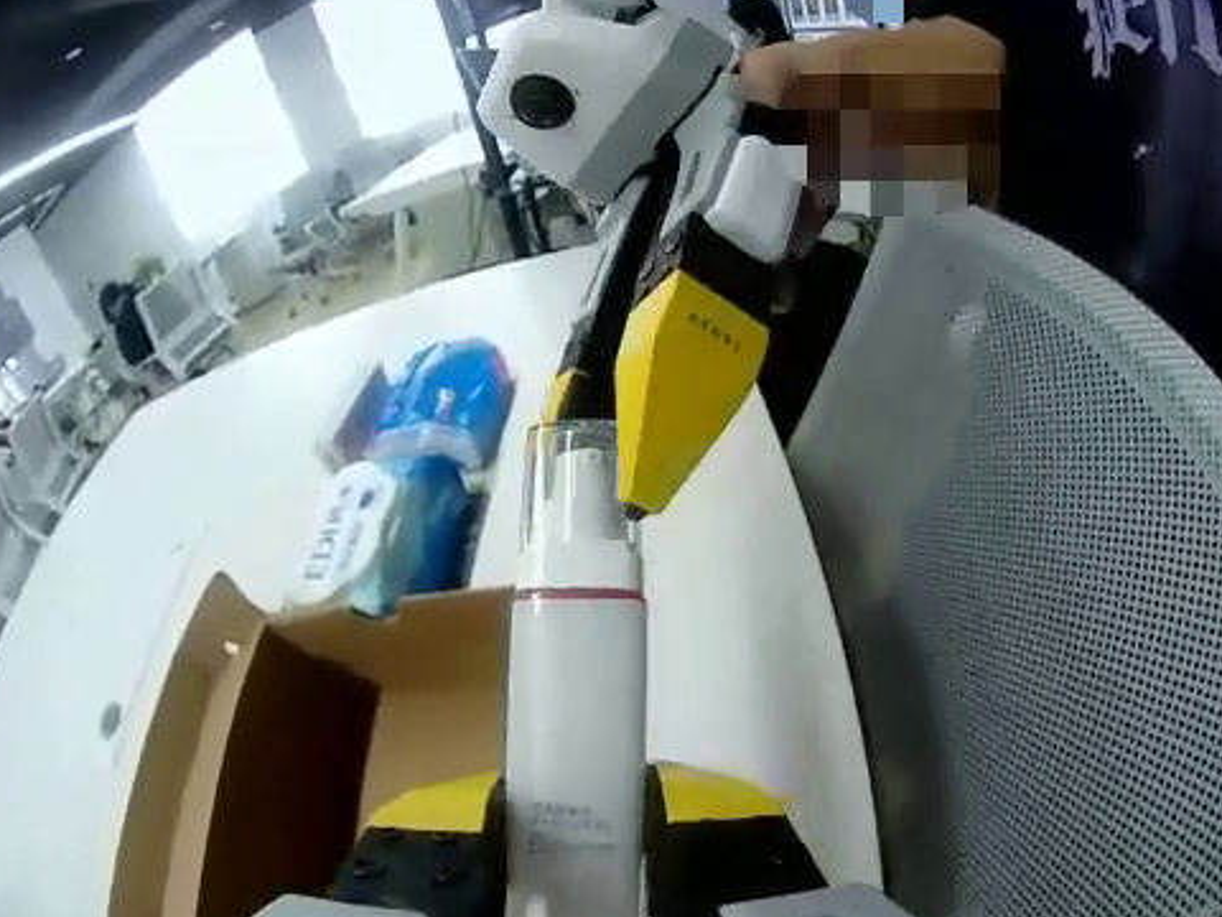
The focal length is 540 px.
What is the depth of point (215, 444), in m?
0.62
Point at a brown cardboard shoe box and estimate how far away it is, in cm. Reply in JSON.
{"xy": [296, 722], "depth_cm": 25.6}
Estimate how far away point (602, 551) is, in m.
0.11
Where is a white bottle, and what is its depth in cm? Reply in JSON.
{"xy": [574, 734], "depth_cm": 9.8}
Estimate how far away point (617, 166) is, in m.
0.15
